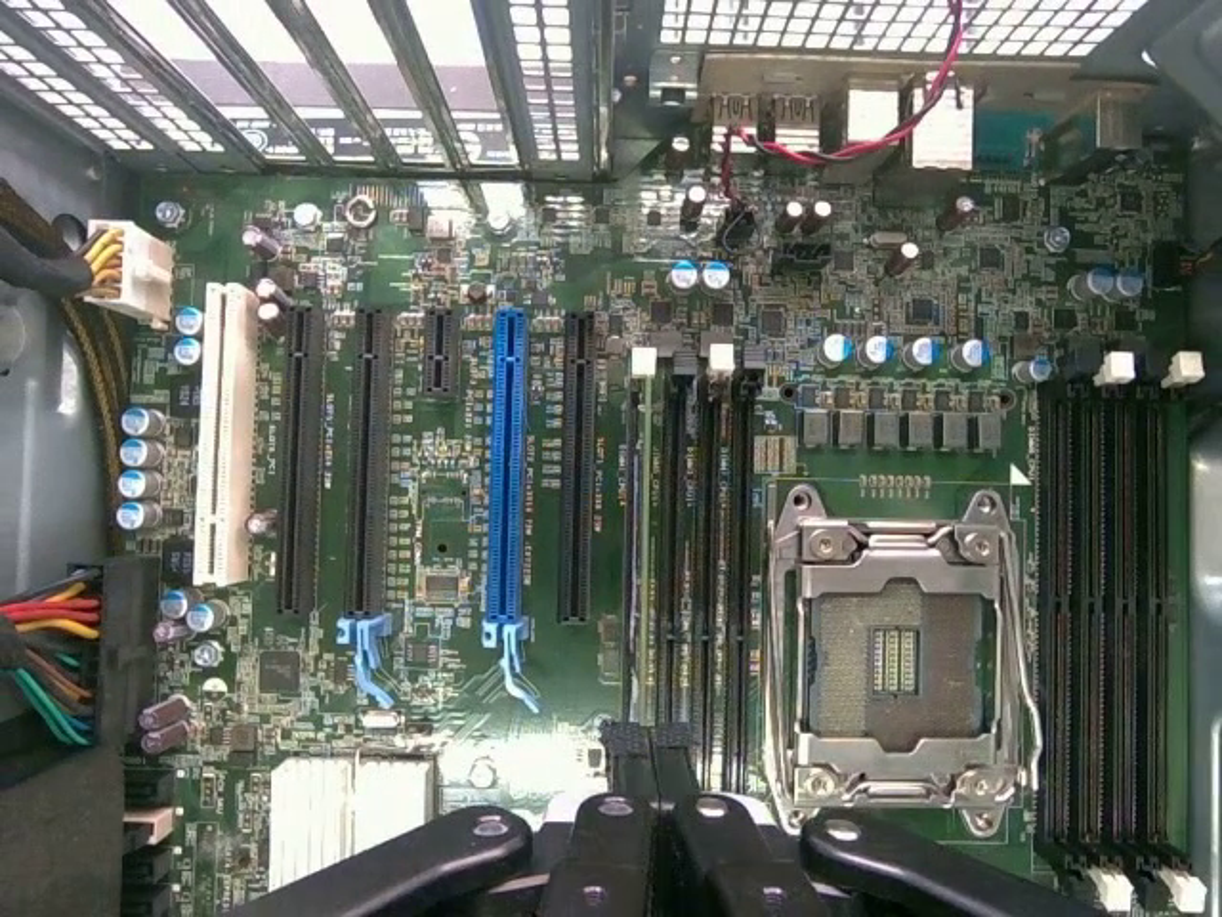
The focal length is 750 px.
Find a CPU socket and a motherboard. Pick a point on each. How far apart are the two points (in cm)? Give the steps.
CPU socket: pixel (898, 682), depth ≈ 22.3 cm
Motherboard: pixel (562, 463), depth ≈ 22.4 cm
Gap in the image plane ≈ 11.9 cm
Depth gap = 22.4 - 22.3 = 0.1 cm
Total distance = √(gap in the image plane² + depth gap²) = √(11.9² + 0.1²) = 11.9 cm
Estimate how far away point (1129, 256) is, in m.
0.231
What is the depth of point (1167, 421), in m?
0.226
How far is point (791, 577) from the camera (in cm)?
22.3
